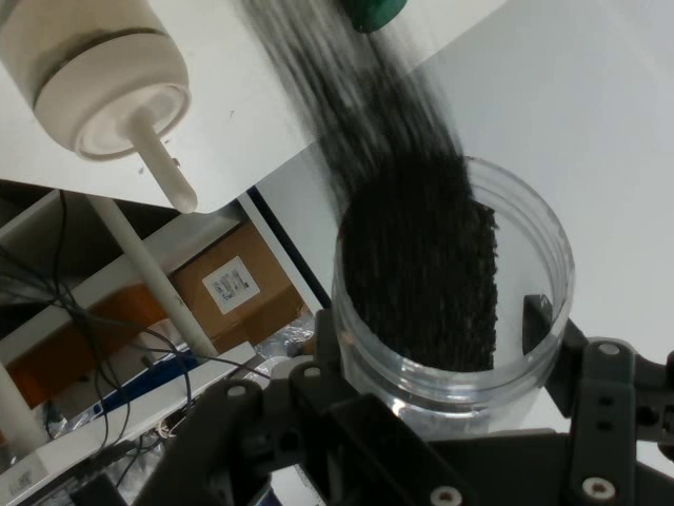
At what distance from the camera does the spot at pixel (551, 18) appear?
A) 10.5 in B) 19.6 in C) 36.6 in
C)
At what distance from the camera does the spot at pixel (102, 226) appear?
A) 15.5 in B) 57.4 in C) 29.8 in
B)
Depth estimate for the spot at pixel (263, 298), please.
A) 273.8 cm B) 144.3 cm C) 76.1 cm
B)
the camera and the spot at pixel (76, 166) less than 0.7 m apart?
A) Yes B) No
A)
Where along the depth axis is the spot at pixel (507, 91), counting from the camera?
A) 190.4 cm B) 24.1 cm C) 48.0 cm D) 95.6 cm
D)
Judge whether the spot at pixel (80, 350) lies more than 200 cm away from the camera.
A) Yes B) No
B)
